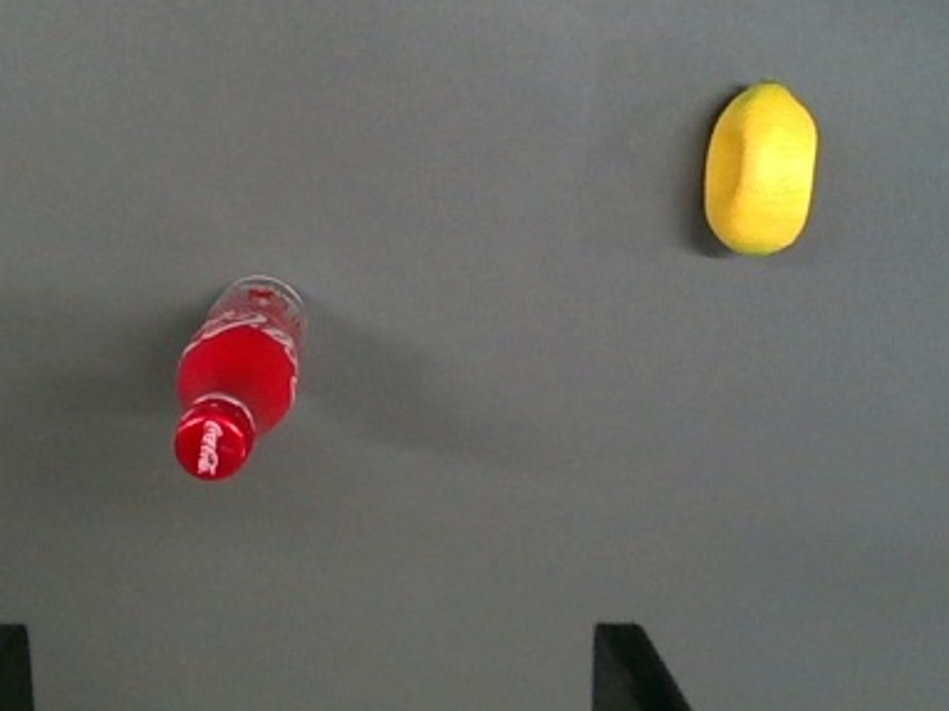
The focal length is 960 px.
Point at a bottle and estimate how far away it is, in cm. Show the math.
Position in the image: (241, 357)
Opposite edges: (180, 370), (295, 387)
Size in the image = √((295 − 180)² + (387 − 370)²) = 116 px
Actual size ≈ 4.9 cm
Depth = focal length × actual size ÷ size in the image = 960 × 4.9 ÷ 116 = 40.6 cm
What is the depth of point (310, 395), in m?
0.54
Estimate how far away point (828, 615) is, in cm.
57.4
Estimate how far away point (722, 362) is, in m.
0.54
